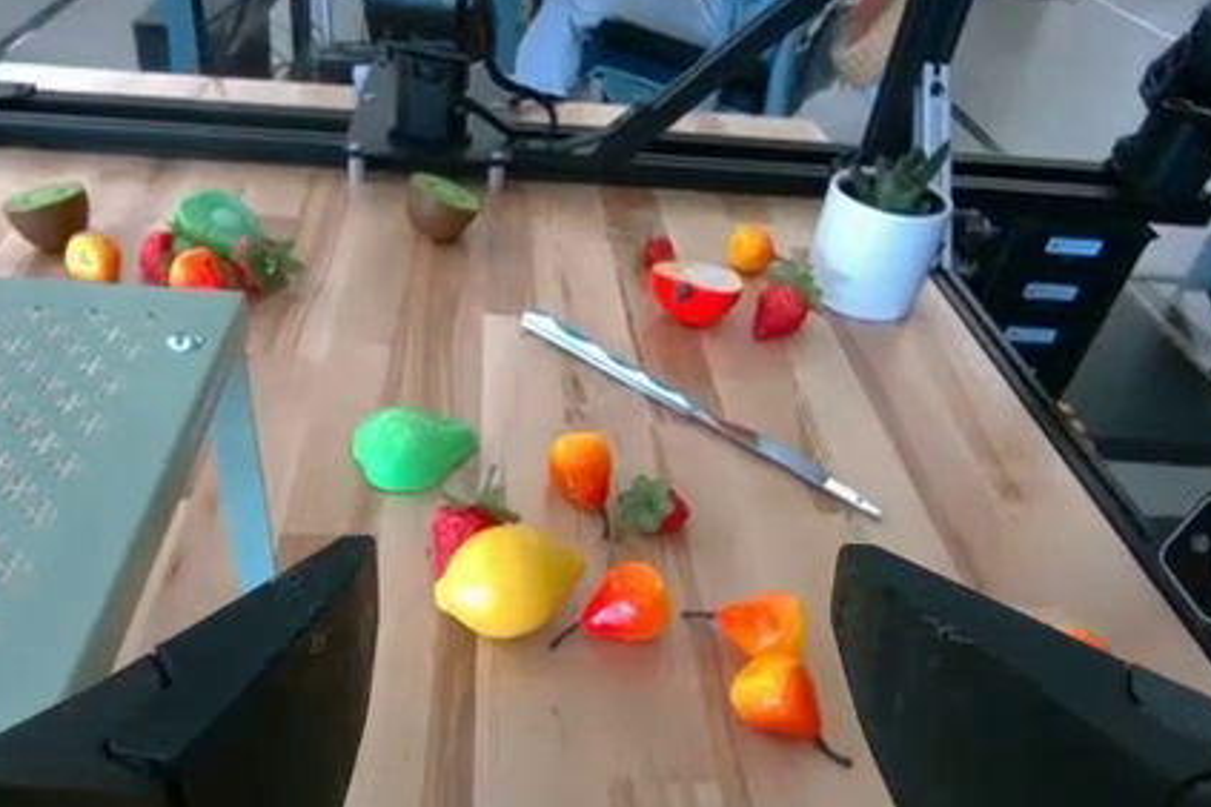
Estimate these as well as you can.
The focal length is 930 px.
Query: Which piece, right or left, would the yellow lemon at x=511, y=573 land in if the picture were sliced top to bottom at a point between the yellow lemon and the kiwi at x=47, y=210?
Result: right
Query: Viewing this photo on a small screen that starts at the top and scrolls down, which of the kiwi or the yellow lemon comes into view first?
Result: the kiwi
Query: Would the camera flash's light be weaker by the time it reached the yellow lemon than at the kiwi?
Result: no
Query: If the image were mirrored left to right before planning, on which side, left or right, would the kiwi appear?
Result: right
